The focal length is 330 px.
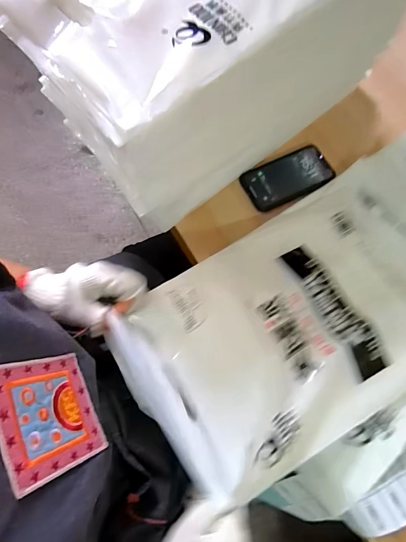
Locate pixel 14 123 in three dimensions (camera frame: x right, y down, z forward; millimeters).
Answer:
(-898, -704, 1597)

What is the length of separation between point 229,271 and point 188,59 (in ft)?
0.802

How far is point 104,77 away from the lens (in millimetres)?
292

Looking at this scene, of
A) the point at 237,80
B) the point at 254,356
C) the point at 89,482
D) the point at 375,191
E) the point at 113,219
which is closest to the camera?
the point at 89,482

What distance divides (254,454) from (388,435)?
0.639 ft

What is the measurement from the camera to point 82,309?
363 mm

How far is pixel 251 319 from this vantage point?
1.373 feet

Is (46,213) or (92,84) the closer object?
(92,84)

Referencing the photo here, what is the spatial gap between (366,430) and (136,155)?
0.431m

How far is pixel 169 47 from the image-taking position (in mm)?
306

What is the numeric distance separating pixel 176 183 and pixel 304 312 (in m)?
0.239

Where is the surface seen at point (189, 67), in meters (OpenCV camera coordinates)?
(-0.012, -0.181, 0.298)

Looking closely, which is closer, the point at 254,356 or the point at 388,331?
the point at 254,356

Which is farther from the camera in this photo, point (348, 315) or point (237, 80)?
point (348, 315)

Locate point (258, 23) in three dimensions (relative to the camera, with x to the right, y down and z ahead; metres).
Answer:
(0.053, -0.238, 0.322)

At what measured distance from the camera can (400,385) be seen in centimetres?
43.4

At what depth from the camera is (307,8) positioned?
32.3 centimetres

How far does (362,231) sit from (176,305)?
1.031 ft

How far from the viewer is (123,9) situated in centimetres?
31.4

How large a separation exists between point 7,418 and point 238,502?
9.57 inches

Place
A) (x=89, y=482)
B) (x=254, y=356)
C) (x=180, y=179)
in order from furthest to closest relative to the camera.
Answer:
(x=180, y=179)
(x=254, y=356)
(x=89, y=482)

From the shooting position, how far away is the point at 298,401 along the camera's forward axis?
394 mm

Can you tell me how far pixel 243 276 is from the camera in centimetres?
44.7
